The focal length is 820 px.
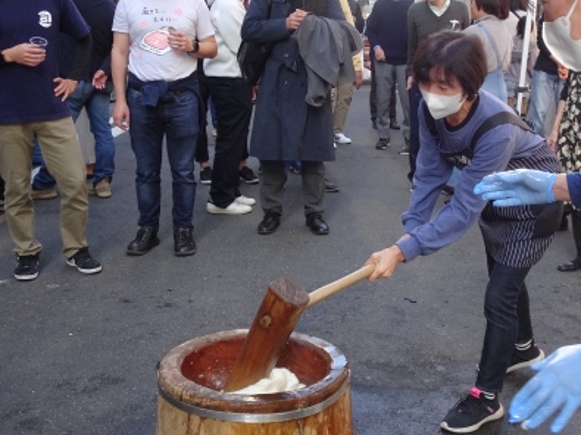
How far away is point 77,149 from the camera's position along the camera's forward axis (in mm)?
5002

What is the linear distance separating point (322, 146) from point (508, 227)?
8.98ft

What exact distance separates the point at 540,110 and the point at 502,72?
2.69 ft

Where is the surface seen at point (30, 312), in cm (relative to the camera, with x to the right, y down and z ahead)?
(-144, 52, 460)

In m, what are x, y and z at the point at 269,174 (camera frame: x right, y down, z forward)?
(-0.15, -0.32, 6.03)

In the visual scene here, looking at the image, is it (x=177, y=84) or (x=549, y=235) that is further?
(x=177, y=84)

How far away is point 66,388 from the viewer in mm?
3726

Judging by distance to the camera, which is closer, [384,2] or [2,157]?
[2,157]

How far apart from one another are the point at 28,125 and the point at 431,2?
4.53 m

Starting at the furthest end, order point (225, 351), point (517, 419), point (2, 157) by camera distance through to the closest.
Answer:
point (2, 157), point (225, 351), point (517, 419)

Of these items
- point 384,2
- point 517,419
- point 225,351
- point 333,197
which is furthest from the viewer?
point 384,2

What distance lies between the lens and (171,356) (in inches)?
83.0

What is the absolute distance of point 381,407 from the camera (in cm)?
357

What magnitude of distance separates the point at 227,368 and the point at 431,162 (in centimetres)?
135

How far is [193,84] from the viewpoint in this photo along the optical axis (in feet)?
17.8

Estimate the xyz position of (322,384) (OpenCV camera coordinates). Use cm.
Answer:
(8, 39, 191)

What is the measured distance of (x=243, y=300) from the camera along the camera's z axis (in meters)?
4.77

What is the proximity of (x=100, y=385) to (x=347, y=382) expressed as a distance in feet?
6.64

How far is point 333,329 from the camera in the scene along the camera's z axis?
4.34 meters

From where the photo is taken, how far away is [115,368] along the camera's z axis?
392 cm

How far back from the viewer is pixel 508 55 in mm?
6724

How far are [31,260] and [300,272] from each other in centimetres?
167

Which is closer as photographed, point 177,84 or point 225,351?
point 225,351
